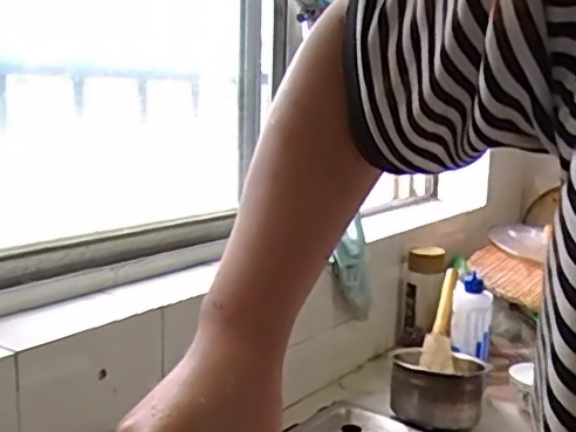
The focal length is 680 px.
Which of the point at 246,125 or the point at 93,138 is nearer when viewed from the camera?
the point at 93,138

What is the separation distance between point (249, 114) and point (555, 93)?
932 mm

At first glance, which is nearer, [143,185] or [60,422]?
[60,422]

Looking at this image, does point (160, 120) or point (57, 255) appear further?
point (160, 120)

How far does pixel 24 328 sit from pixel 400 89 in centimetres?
61.1

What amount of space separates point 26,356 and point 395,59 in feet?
1.719

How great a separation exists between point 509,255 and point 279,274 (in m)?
1.268

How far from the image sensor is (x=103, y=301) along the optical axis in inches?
35.27

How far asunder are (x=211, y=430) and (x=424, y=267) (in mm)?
1067

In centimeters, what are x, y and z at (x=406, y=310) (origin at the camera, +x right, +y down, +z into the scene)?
(23.7, 18.9, 135.8)

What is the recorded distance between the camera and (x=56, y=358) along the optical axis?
0.723 meters

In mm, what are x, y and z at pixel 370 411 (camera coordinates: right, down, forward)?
(129, 307, 1069)

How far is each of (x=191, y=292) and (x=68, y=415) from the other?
30.0cm

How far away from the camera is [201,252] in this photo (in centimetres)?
105.7

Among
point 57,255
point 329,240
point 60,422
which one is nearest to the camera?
point 329,240

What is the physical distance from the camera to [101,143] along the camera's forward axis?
40.23 inches

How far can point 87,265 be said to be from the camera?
0.909 meters

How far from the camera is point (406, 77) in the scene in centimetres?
34.0

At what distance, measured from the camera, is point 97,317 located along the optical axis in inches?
34.29

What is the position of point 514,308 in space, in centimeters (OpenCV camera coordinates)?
(45.9, 18.7, 137.9)

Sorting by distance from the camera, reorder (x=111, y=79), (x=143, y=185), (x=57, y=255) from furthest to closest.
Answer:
(x=143, y=185)
(x=111, y=79)
(x=57, y=255)

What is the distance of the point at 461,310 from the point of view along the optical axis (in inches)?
44.01

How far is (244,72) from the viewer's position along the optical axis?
1.134 meters
